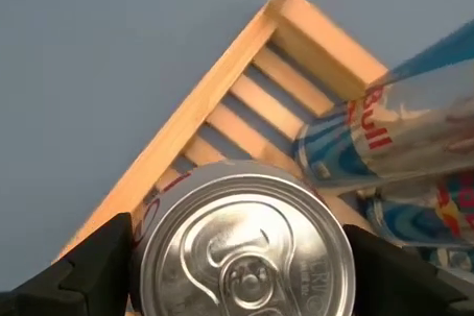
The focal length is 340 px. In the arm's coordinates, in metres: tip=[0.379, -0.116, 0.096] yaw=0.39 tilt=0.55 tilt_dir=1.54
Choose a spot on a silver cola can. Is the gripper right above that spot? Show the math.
Silver cola can: at (243, 286)
Spot straight below the gripper: (247, 242)
Offset right in the image: about -0.002 m
Offset up in the image: about -0.013 m
Image right, in the arm's axes = (cos(yaw), sin(yaw)) = (cos(0.39), sin(0.39)) = (0.925, 0.380)
Image up, in the arm's axes = (-sin(yaw), cos(yaw)) = (-0.380, 0.925)
Move = offset right * image right + offset up * image up = -0.002 * (0.925, 0.380) + (-0.013) * (-0.380, 0.925) = (0.003, -0.013) m
Goal = tip + move = (0.379, -0.116) + (0.003, -0.013) = (0.382, -0.129) m
Distance to move = sqrt(0.003^2 + (-0.013)^2) = 0.013 m
Lined up (within 0.02 m)? 0.013 < 0.02, so yes
